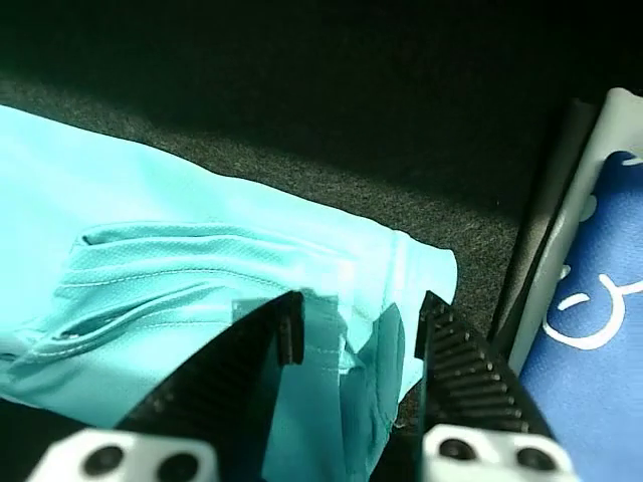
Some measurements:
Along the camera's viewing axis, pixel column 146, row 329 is 16 cm out.
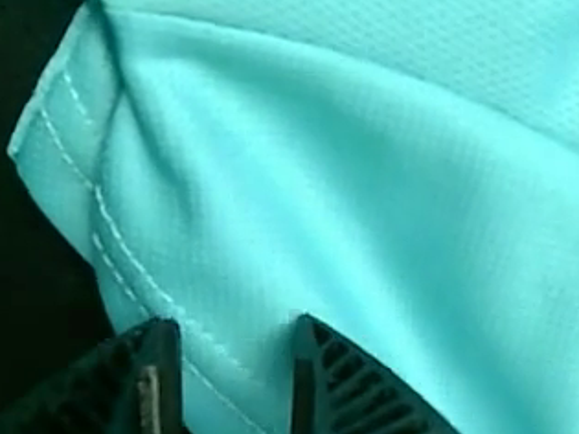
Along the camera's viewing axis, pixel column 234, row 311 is 14 cm out.
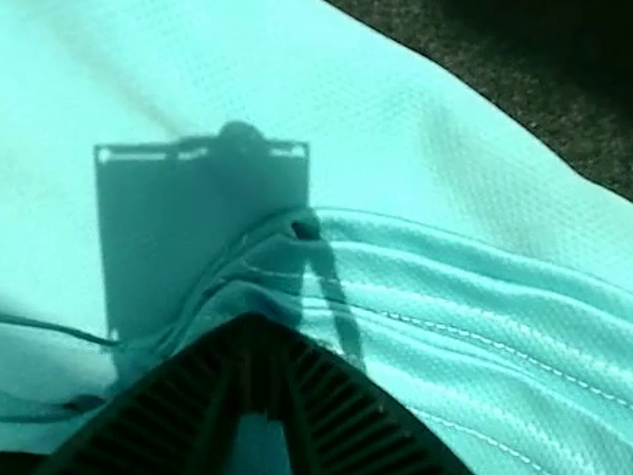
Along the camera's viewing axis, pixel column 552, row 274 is 13 cm out.
